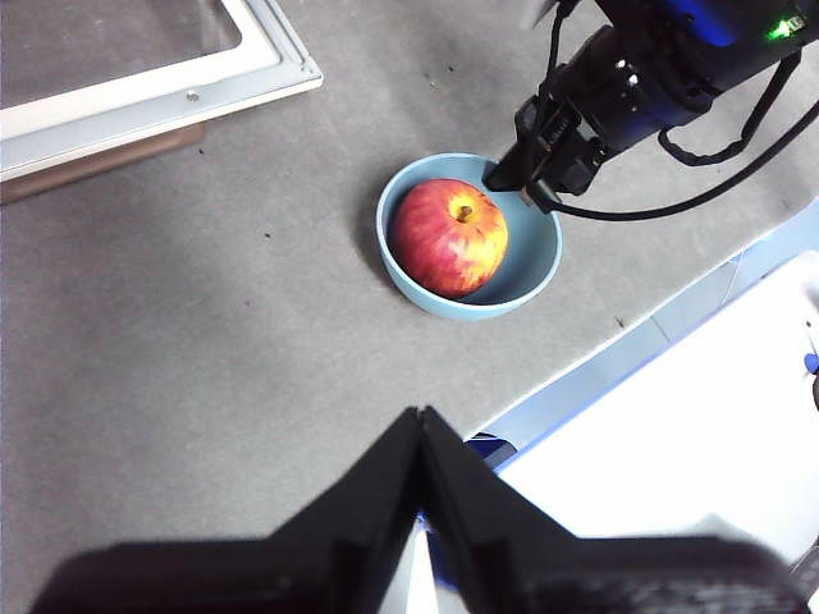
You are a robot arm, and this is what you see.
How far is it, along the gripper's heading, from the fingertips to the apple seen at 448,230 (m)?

Something like 0.236 m.

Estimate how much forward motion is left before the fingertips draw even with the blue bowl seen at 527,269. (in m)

0.265 m along the approach axis.

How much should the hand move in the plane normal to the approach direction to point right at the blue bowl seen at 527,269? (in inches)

It's 2.9 in right and 1.7 in down.

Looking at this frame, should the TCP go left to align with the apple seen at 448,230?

No.

